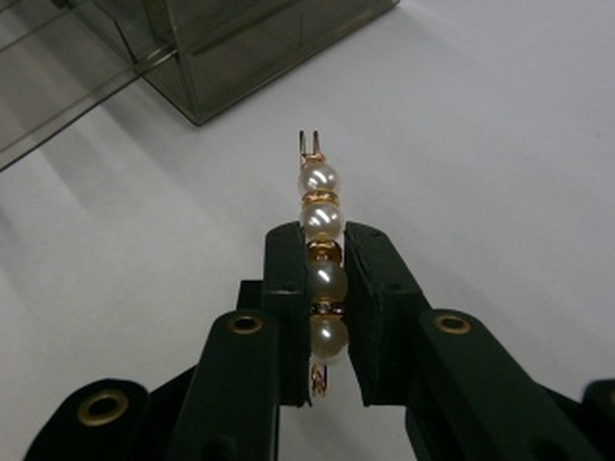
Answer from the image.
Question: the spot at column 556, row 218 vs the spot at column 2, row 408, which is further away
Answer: The spot at column 556, row 218.

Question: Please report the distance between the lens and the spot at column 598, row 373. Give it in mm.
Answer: 132mm.

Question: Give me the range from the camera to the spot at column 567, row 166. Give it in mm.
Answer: 174mm.

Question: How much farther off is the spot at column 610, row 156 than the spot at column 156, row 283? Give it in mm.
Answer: 34mm.

